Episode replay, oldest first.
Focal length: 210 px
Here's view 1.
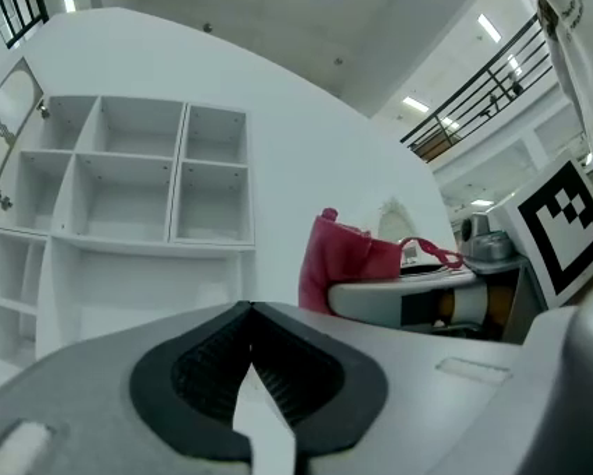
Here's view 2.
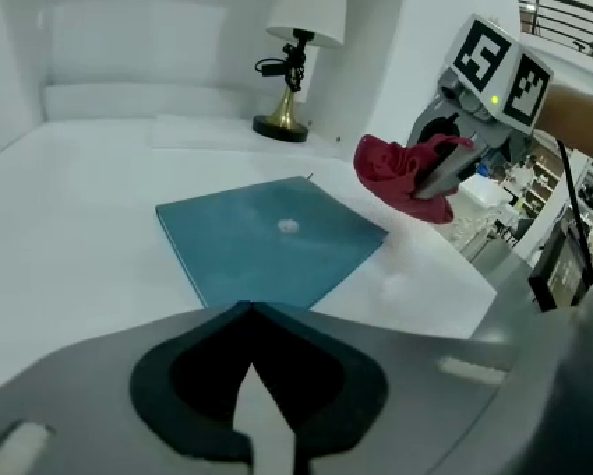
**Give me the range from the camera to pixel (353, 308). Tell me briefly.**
Maybe 0.167 meters.

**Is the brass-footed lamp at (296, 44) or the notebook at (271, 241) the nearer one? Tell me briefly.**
That would be the notebook.

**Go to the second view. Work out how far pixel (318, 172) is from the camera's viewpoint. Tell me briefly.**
0.359 meters from the camera.

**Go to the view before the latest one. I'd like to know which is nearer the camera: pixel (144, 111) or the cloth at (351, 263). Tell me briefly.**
The cloth at (351, 263) is nearer the lens.

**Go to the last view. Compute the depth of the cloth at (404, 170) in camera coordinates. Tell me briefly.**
The depth is 0.215 meters.

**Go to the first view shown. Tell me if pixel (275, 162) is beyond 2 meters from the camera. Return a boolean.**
false

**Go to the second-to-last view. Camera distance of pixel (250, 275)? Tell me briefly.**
The depth is 0.717 meters.

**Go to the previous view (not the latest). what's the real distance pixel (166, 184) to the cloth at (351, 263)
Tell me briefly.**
Best guess: 0.885 meters.

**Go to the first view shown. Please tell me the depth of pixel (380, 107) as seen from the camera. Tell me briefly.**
The depth is 4.424 meters.

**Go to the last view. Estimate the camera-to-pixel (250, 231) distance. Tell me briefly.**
Close to 0.188 meters.

